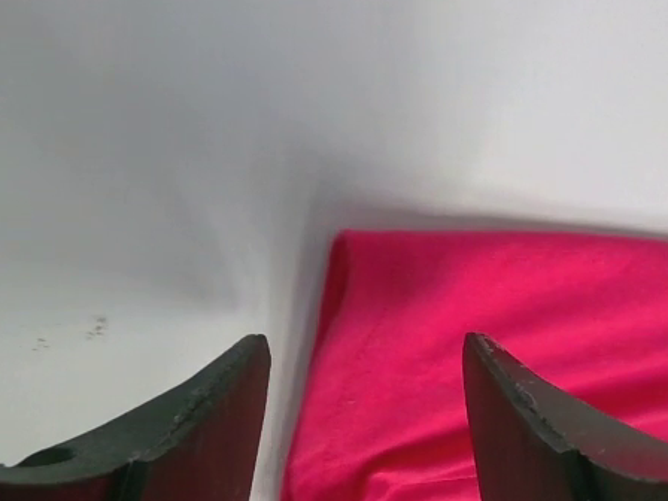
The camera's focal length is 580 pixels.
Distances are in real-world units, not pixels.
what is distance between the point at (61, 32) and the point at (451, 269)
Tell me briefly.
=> Best guess: 11.1 cm.
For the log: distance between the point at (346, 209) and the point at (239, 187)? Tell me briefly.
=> roughly 2.9 cm
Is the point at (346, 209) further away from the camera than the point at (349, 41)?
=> yes
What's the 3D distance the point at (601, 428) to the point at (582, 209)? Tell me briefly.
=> 10.4 cm or so.
